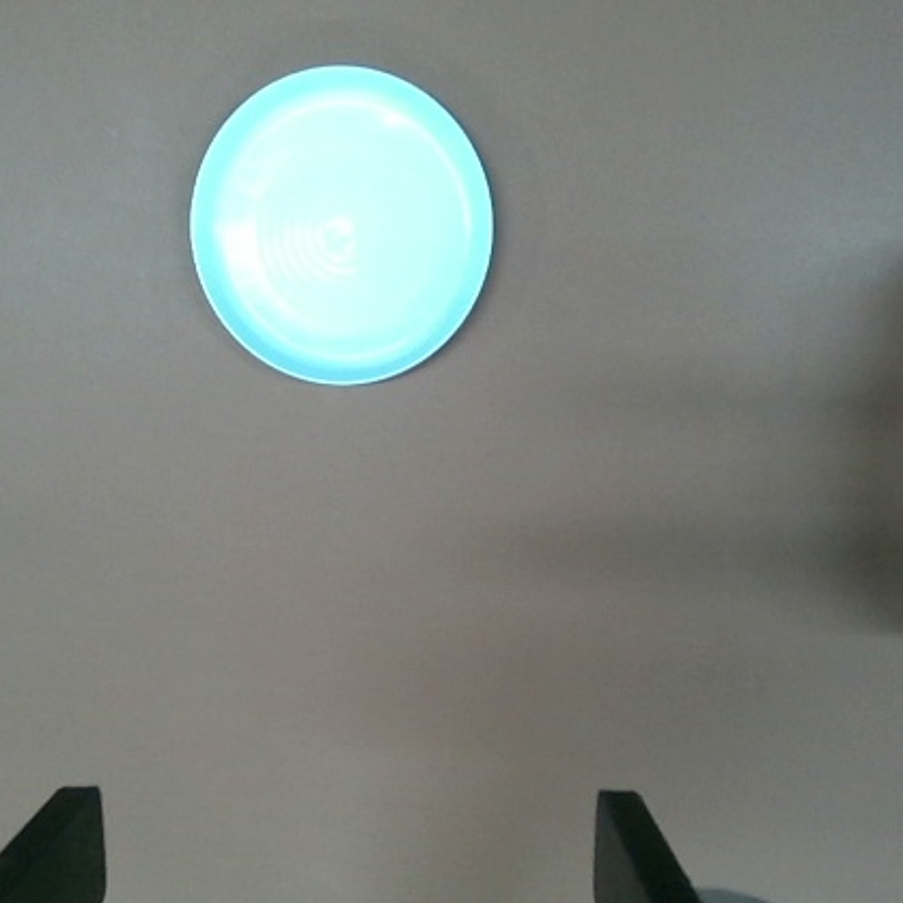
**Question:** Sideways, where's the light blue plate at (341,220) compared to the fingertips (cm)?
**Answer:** I'd say 2.8 centimeters to the left.

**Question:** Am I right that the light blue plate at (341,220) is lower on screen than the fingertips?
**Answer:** No.

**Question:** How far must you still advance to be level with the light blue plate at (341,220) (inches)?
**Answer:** Approximately 14.8 inches.

